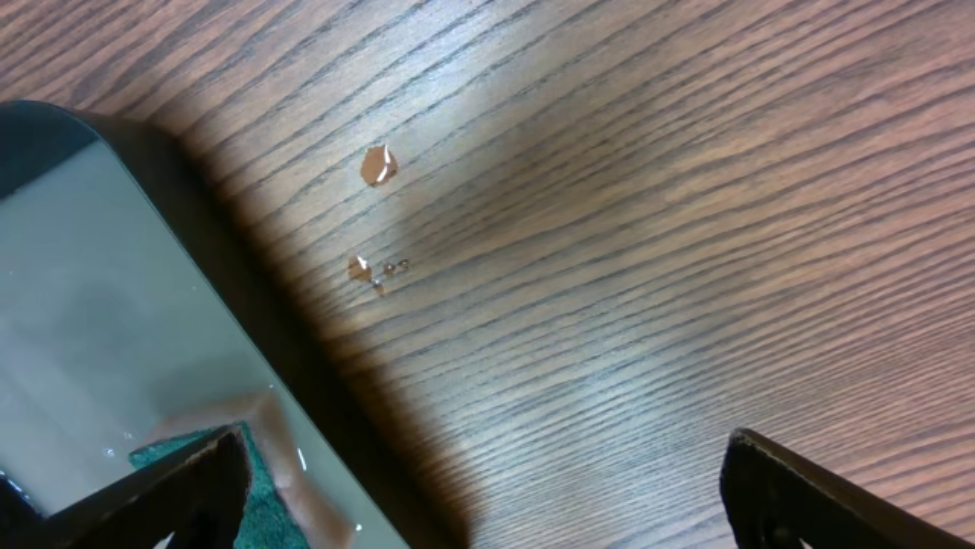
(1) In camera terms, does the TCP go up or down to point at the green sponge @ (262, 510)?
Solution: Down.
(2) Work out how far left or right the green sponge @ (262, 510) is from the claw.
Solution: Left by 0.096 m.
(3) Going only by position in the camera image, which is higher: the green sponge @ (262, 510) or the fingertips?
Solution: The fingertips.
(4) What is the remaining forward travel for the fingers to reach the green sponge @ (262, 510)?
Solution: 0.078 m.
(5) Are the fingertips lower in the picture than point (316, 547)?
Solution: No.
